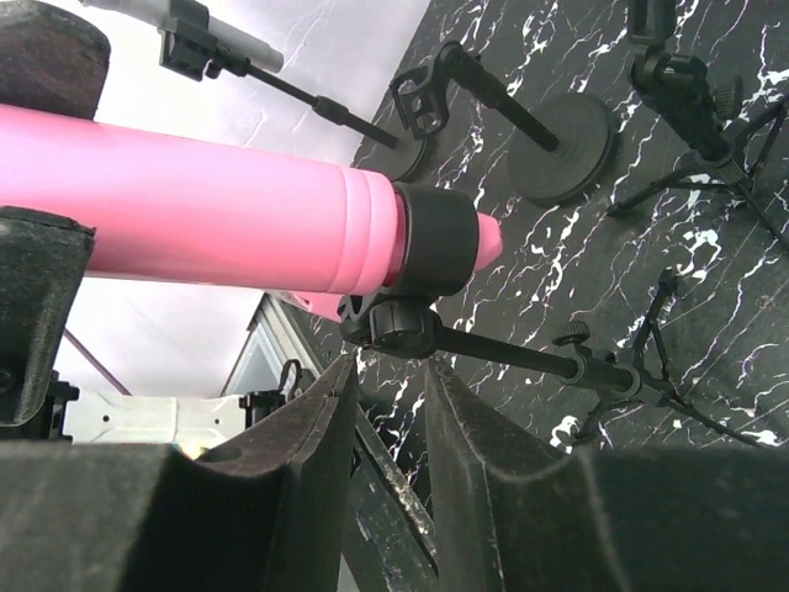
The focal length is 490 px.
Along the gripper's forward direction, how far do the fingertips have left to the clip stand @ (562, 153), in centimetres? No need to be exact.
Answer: About 33cm
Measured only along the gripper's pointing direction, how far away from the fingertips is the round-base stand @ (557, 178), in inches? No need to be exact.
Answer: About 12in
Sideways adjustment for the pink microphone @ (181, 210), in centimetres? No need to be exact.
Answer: Left 4cm
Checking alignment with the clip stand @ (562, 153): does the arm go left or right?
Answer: Right
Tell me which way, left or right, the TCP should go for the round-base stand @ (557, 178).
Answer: Right
